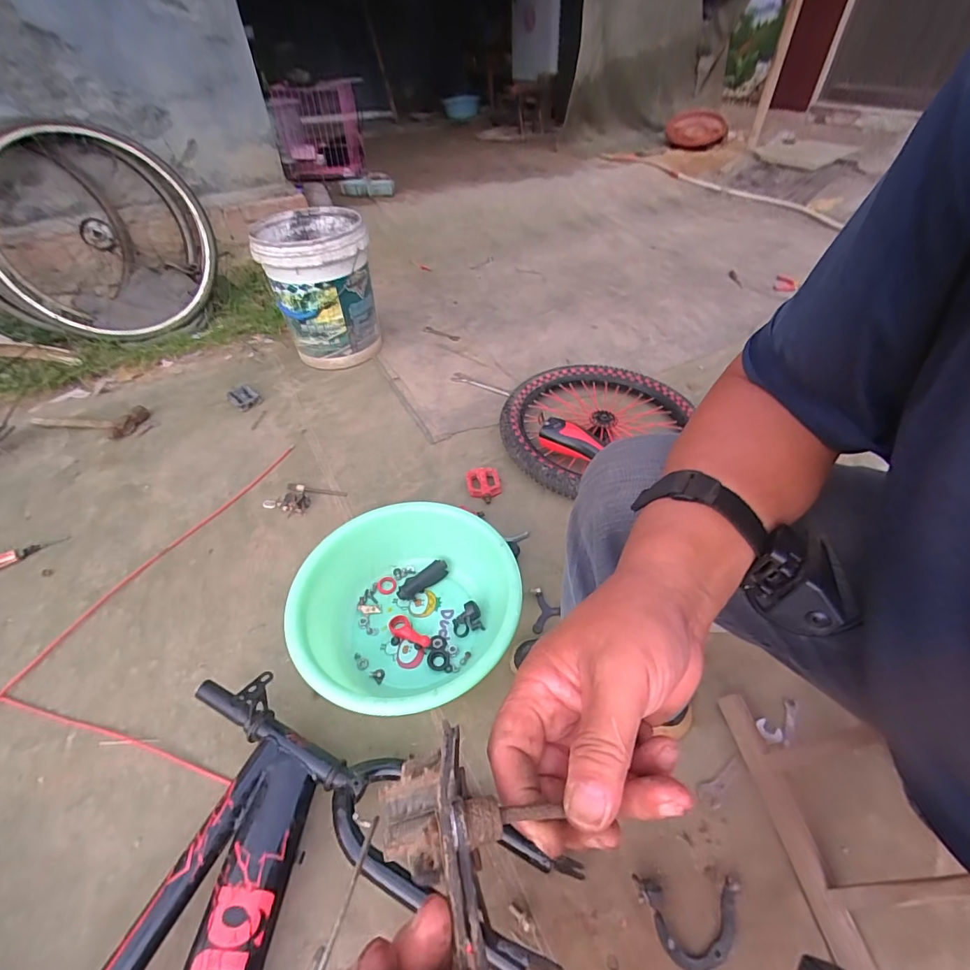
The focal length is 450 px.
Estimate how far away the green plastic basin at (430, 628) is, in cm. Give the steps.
Edges: (284, 609), (522, 609)
Actual size: about 39.4 cm
Apparent size = 522 - 284 = 238 px
Distance from the camera = focal length * actual size / apparent size = 450 * 39.4 / 238 = 74.5 cm
